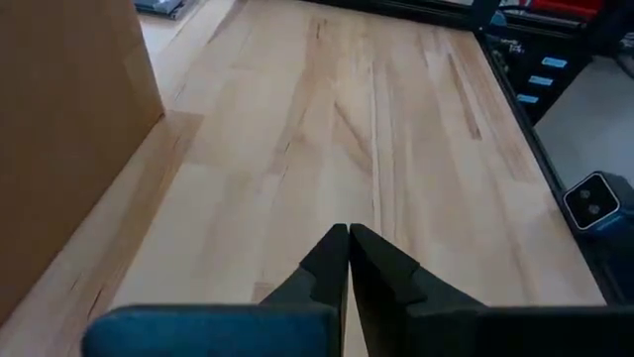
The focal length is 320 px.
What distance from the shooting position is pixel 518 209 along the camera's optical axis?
32.5 centimetres

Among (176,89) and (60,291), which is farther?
(176,89)

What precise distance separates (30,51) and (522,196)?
0.42m

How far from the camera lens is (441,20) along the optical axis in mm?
588

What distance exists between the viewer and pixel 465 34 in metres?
0.59

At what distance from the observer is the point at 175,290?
226 mm

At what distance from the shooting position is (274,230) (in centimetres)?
26.9

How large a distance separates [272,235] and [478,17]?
0.57m

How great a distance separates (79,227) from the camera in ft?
0.80

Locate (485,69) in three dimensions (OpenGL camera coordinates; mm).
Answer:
(266, 179, -509)

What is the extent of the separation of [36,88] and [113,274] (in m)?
0.13

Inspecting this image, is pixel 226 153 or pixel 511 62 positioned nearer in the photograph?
pixel 226 153

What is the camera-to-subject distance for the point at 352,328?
0.748 ft

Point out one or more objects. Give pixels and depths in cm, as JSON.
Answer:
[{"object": "table", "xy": [416, 149], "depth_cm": 36.2}]

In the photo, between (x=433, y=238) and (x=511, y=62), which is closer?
(x=433, y=238)

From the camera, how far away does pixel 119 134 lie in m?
0.27

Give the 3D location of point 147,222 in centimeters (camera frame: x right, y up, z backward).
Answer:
(-13.8, -3.3, -25.6)

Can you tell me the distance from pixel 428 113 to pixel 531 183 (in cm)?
14.3
